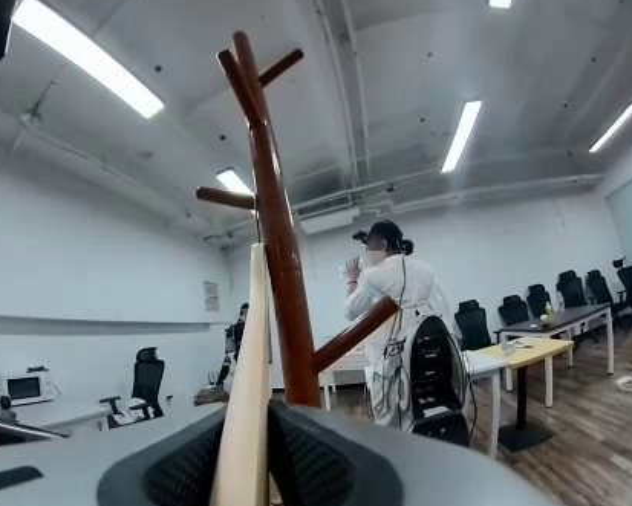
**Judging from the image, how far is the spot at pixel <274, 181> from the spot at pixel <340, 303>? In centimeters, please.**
380.3 centimeters

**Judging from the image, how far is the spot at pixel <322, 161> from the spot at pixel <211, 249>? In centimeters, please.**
255.5 centimeters

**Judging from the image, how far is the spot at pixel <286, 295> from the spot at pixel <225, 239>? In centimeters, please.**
429.6 centimeters

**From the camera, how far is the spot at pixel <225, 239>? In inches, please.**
163.5 inches

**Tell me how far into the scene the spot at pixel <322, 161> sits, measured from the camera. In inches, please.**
129.3 inches

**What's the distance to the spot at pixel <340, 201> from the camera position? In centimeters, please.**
365.3 centimeters

